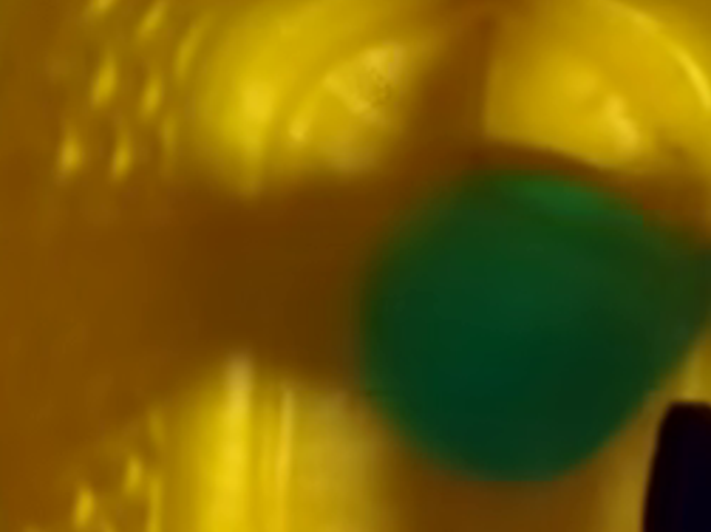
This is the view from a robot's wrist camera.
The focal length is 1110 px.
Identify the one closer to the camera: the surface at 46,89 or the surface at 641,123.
The surface at 46,89

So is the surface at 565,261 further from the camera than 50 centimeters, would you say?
No

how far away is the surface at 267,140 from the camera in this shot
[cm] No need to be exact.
Roughly 25 centimeters

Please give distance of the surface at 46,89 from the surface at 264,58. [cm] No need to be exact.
Roughly 8 centimeters

